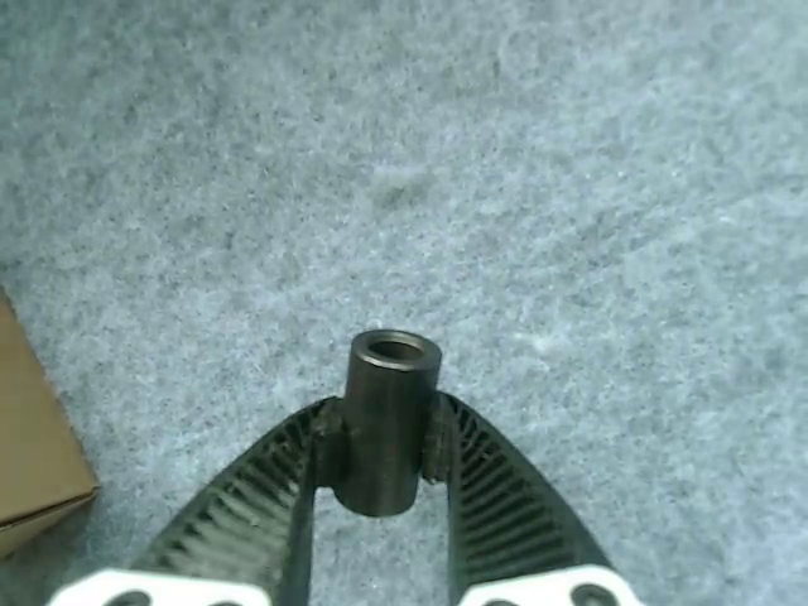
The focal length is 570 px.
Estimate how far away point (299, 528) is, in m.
0.086
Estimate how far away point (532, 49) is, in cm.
15.2
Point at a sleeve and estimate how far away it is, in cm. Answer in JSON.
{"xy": [393, 378], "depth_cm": 10.2}
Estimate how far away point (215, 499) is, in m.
0.089
